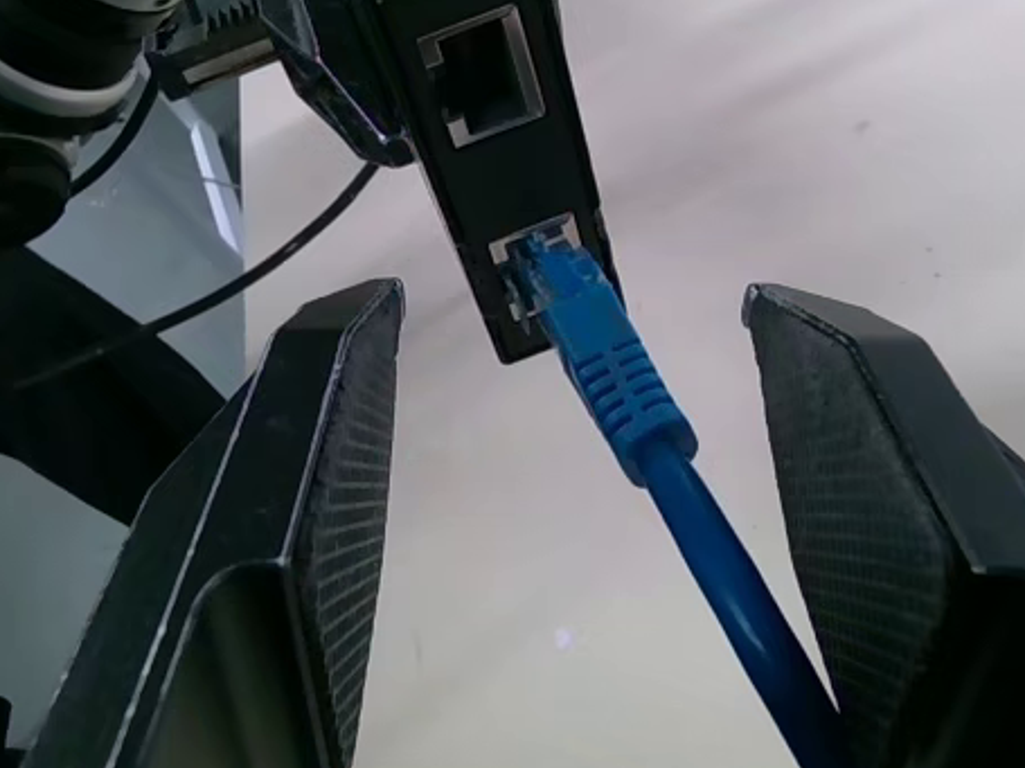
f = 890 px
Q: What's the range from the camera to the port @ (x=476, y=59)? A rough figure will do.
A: Close to 11 cm.
